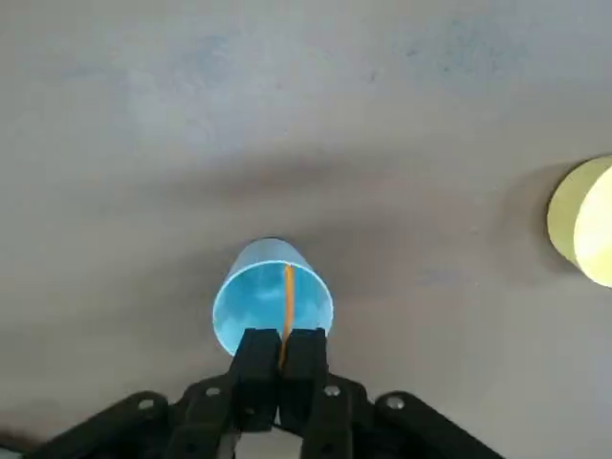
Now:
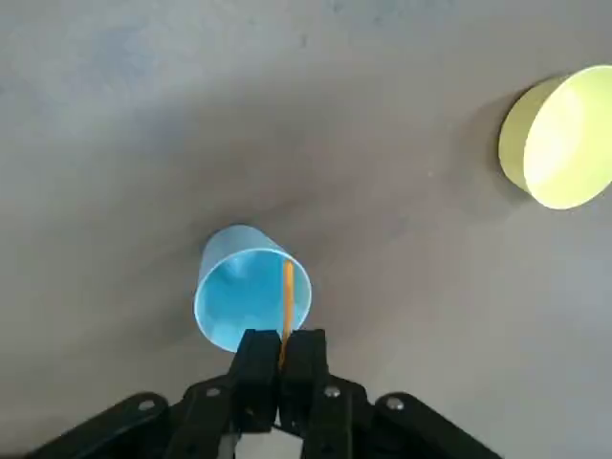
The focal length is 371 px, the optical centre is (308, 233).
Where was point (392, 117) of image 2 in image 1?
[444, 164]
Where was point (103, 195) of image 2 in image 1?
[155, 185]
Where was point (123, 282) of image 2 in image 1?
[151, 274]
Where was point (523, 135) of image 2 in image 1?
[576, 203]
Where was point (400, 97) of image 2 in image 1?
[455, 146]
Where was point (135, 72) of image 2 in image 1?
[212, 78]
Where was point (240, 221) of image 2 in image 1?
[277, 237]
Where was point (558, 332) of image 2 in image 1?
[591, 431]
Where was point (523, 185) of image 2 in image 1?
[570, 254]
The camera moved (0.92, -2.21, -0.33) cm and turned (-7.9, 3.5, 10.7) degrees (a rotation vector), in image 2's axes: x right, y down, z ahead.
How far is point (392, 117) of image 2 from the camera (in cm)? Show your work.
Same point in image 1: (444, 164)
Lens distortion: small
Corrected for the turn = (444, 164) rotated by (7.9, -3.5, -10.7) degrees = (404, 89)
Disparity in y = 89 - 117 = -28 px
Pixels from centre = 89 - 233 = -144 px
Depth = (focal length * move down - pixels from centre * move ahead) / disparity = (371 * (-2.21) - (-144) * (-0.33)) / (-28) = (-819.91 - 47.52) / (-28) = -867.43 / (-28) = 31.0 cm
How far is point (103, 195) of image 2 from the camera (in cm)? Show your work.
Same point in image 1: (155, 185)
Lens distortion: small
Corrected for the turn = (155, 185) rotated by (7.9, -3.5, -10.7) degrees = (112, 163)
Disparity in y = 163 - 195 = -32 px
Pixels from centre = 163 - 233 = -70 px
Depth = (focal length * move down - pixels from centre * move ahead) / disparity = (371 * (-2.21) - (-70) * (-0.33)) / (-32) = (-819.91 - 23.1) / (-32) = -843.01 / (-32) = 26.3 cm
